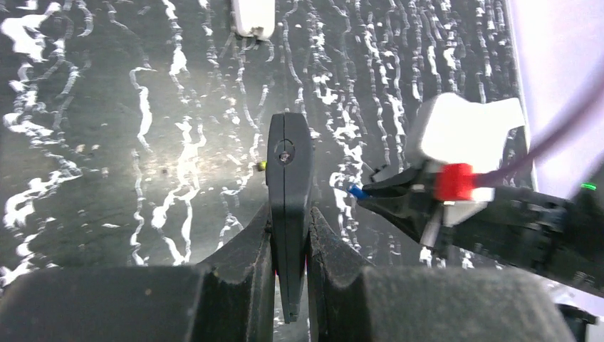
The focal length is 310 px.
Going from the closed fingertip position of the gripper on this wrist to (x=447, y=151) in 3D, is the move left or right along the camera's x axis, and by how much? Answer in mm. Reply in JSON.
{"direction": "right", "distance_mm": 83}

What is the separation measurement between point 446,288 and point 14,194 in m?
0.326

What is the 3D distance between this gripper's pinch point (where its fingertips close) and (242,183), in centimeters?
20.2

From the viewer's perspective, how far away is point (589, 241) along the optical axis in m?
0.162

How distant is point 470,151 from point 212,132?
0.251 m

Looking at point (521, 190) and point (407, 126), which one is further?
point (407, 126)

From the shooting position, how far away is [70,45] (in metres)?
0.277

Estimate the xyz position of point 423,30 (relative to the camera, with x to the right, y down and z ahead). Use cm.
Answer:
(22.1, -24.9, 53.3)

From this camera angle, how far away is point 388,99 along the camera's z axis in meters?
0.470

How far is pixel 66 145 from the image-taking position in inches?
10.54

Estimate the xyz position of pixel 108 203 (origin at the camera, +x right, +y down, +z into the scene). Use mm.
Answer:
(-171, 27, 279)

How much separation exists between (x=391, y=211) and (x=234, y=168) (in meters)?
0.172

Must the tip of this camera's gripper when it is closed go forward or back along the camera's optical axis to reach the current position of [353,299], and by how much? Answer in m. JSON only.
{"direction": "back", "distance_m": 0.108}

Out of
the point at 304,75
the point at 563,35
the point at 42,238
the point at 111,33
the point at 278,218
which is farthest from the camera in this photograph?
the point at 563,35

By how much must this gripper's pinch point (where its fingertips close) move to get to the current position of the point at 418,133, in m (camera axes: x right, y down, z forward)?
(0.070, -0.040, 0.021)

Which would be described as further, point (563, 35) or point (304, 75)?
point (563, 35)

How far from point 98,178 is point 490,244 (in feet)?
1.066

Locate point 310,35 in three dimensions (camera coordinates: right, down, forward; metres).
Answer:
(0.018, -0.186, 0.411)

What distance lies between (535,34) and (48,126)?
93.4 cm

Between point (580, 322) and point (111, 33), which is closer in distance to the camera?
point (111, 33)

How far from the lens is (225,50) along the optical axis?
0.350 m

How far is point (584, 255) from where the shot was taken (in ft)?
0.564

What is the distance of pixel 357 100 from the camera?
43.9cm

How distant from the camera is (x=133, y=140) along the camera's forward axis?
0.965 feet

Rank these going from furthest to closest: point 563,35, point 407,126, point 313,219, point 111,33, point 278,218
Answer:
point 563,35, point 407,126, point 111,33, point 313,219, point 278,218

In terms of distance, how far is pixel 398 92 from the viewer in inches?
19.04

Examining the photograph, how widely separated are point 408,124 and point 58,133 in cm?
44.5
